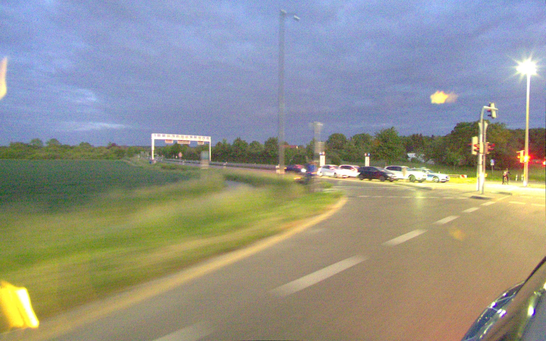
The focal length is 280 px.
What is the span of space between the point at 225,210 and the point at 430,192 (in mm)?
13537

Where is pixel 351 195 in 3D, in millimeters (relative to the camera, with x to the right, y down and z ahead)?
(4148, 1375, 14279)

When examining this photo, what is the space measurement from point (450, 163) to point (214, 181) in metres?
60.4

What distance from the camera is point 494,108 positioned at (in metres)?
22.9

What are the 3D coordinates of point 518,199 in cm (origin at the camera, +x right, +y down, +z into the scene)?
(1211, 148, 1369)

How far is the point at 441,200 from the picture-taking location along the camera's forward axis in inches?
500

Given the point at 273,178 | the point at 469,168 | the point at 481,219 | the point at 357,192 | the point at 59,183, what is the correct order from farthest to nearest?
the point at 469,168, the point at 59,183, the point at 273,178, the point at 357,192, the point at 481,219

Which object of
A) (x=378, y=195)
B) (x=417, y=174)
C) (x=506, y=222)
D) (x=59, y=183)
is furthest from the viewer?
(x=417, y=174)

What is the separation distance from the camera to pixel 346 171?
1316 inches

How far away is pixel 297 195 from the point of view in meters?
12.0

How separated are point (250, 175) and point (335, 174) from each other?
11607 mm

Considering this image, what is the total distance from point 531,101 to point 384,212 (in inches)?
1156

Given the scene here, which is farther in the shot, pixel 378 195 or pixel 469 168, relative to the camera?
pixel 469 168

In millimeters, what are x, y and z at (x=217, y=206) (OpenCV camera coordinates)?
(-1351, 991, 7377)

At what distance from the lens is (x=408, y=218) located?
811 centimetres

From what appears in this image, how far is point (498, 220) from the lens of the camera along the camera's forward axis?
312 inches

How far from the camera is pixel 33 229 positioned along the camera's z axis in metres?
8.27

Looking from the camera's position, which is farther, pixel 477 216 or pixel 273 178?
pixel 273 178

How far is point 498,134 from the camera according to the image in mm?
54153

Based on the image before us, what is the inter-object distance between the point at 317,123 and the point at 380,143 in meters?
49.8

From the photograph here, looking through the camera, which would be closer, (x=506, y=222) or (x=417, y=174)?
(x=506, y=222)

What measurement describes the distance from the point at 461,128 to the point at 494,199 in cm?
5209

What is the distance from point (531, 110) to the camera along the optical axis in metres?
27.3
